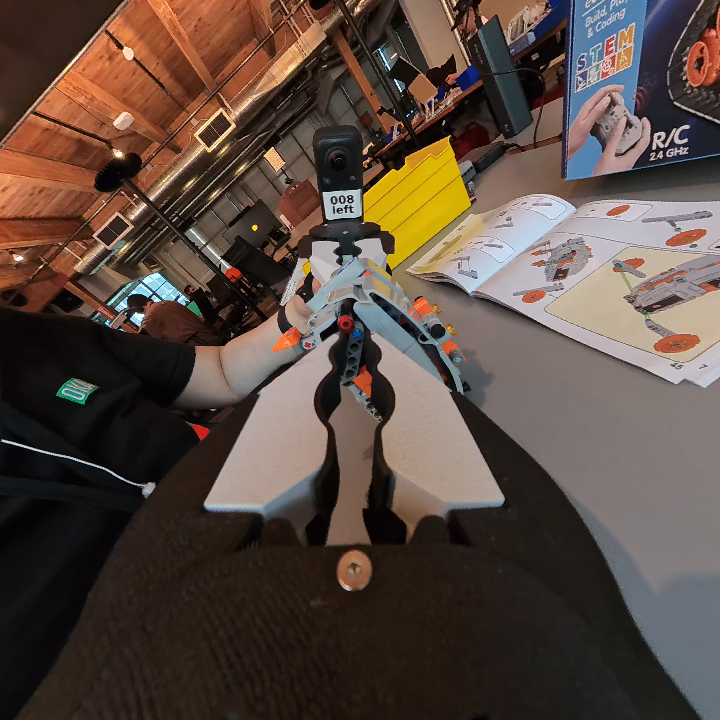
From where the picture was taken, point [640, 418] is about 14cm away.
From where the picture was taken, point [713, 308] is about 15cm away.
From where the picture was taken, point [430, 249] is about 46cm away.
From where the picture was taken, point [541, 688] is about 4cm away.
